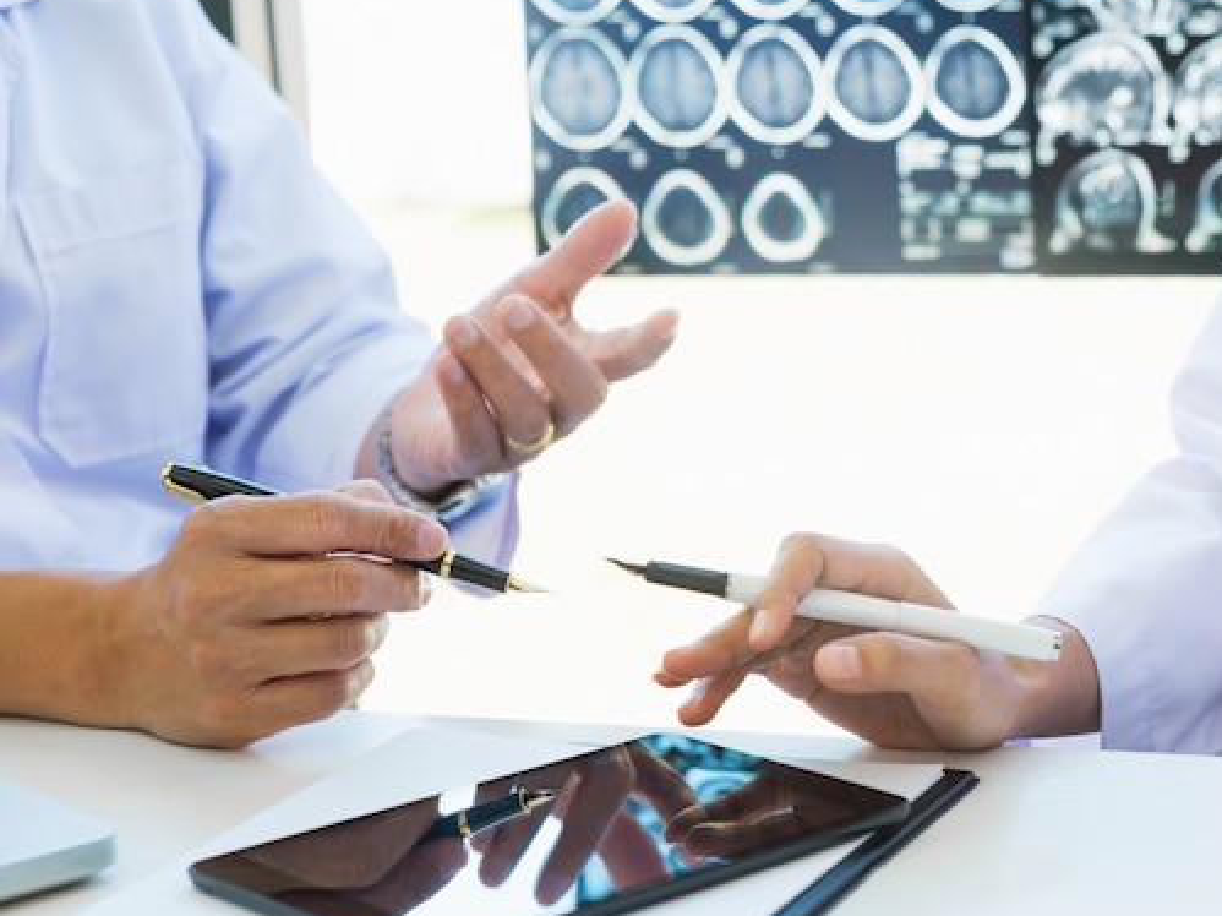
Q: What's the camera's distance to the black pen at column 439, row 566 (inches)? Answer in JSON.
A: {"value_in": 36.0}
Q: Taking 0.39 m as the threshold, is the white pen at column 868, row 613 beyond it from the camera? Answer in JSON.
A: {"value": true}
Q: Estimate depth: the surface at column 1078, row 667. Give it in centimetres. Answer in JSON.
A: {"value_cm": 100.3}
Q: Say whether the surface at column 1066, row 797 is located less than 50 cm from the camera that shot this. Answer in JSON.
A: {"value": false}
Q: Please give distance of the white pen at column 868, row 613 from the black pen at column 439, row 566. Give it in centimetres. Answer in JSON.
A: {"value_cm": 13.3}
